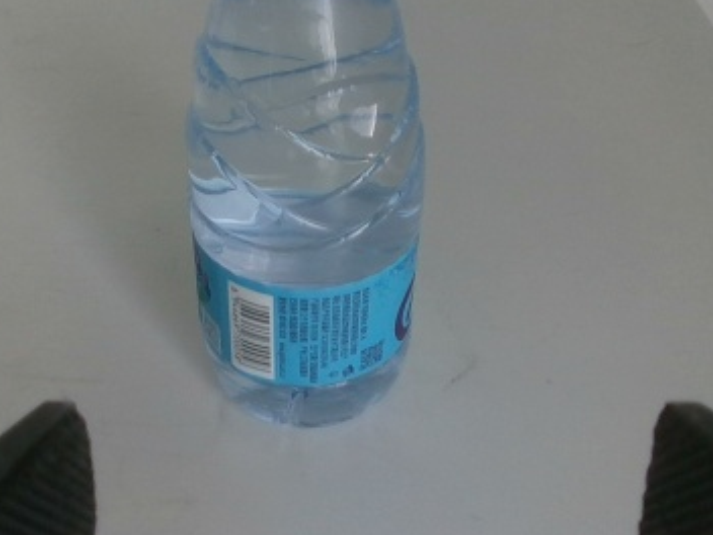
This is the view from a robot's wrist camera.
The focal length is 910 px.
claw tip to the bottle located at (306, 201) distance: 12 cm.
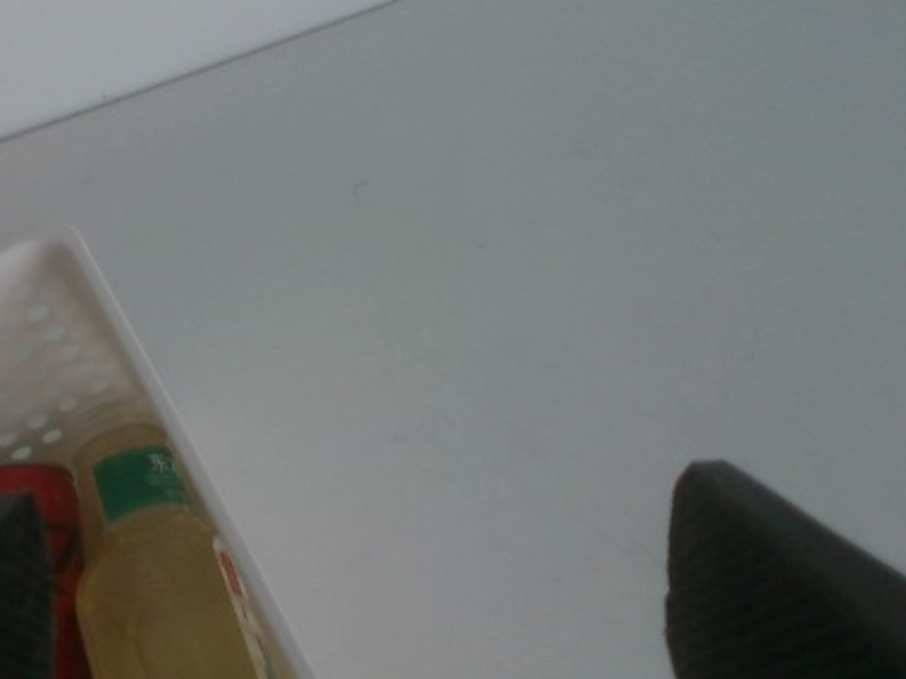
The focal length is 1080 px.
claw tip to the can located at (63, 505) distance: 35 cm.
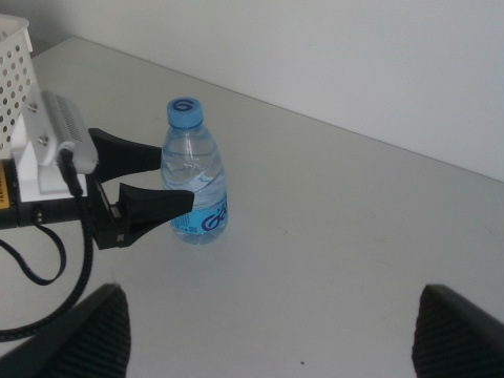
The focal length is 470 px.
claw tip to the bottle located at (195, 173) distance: 35 cm.
